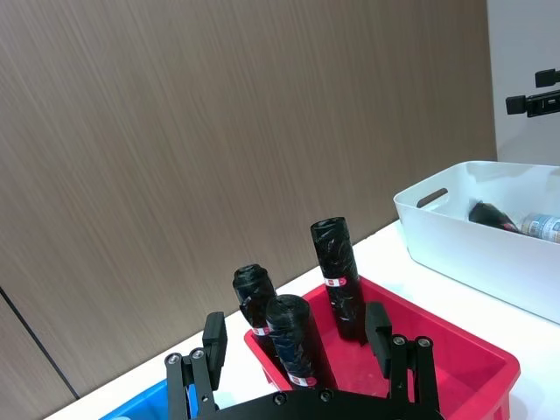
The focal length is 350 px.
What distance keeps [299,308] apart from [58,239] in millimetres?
366

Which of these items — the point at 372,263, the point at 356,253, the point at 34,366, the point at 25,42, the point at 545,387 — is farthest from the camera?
the point at 356,253

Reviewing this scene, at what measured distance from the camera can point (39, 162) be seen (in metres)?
0.444

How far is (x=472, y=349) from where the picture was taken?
325 millimetres

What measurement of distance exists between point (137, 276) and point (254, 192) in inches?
8.88

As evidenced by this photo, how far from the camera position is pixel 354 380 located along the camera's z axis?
40.4 centimetres

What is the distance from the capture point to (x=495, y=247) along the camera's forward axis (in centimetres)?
40.9

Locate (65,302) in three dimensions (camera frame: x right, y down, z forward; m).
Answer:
(-0.307, 0.138, 0.485)

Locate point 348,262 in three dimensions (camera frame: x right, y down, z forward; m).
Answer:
(0.084, 0.071, 0.431)

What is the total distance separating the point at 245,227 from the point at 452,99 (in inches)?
21.23

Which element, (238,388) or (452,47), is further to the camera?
(452,47)

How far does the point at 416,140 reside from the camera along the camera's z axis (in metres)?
0.725

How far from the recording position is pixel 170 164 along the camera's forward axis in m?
0.516

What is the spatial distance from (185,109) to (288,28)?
21.7cm

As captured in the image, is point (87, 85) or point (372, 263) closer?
point (87, 85)

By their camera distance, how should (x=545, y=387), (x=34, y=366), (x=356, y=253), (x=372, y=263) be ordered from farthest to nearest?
1. (x=356, y=253)
2. (x=372, y=263)
3. (x=34, y=366)
4. (x=545, y=387)

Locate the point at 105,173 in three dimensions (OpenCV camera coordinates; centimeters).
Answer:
(-24.6, -4.4, 48.0)

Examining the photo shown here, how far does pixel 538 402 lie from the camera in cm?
32.5

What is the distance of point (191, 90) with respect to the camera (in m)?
0.511

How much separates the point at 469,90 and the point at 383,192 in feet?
1.053

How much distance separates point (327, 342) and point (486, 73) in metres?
0.713

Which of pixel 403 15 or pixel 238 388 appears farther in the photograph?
pixel 403 15

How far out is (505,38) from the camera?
0.739m
